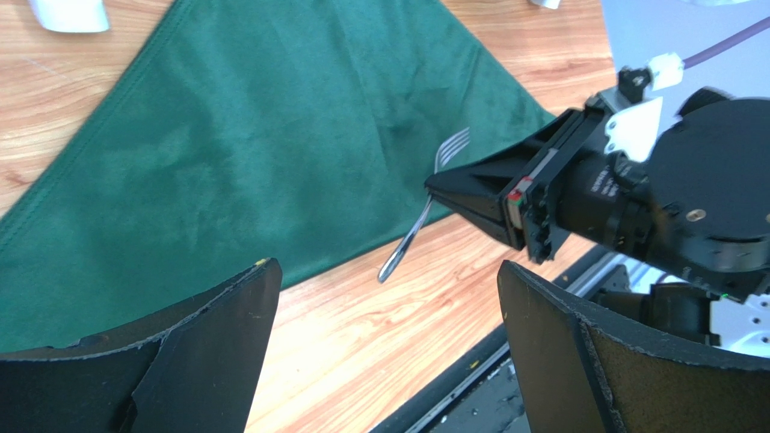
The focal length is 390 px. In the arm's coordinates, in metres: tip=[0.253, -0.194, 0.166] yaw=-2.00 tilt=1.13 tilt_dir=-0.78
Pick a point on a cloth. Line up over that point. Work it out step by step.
Cloth: at (249, 152)
Where the gripper would land: (259, 270)
Error right in the picture ≈ -0.012 m
Error up in the picture ≈ 0.082 m
Picture right, in the arm's axes = (cos(yaw), sin(yaw)) = (cos(-2.00), sin(-2.00)) = (-0.416, -0.909)
Picture up, in the arm's axes = (-sin(yaw), cos(yaw)) = (0.909, -0.416)
Move = error right · picture right + error up · picture up = -0.012 · (-0.416, -0.909) + 0.082 · (0.909, -0.416) = (0.080, -0.023) m
Target = tip + move = (0.253, -0.194) + (0.080, -0.023) = (0.333, -0.217) m
Length of the move = √(0.080² + (-0.023)²) = 0.083 m
Lined up to begin with (within 0.02 m)? 0.083 ≥ 0.02, so no
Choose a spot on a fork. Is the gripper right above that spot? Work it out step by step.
Fork: at (450, 148)
Where the gripper would land: (259, 270)
Error right in the picture ≈ 0.186 m
Error up in the picture ≈ 0.126 m
Picture right, in the arm's axes = (cos(yaw), sin(yaw)) = (cos(-2.00), sin(-2.00)) = (-0.416, -0.909)
Picture up, in the arm's axes = (-sin(yaw), cos(yaw)) = (0.909, -0.416)
Move = error right · picture right + error up · picture up = 0.186 · (-0.416, -0.909) + 0.126 · (0.909, -0.416) = (0.037, -0.221) m
Target = tip + move = (0.253, -0.194) + (0.037, -0.221) = (0.290, -0.415) m
Length of the move = √(0.037² + (-0.221)²) = 0.224 m
Lined up (within 0.02 m)? 0.224 ≥ 0.02, so no
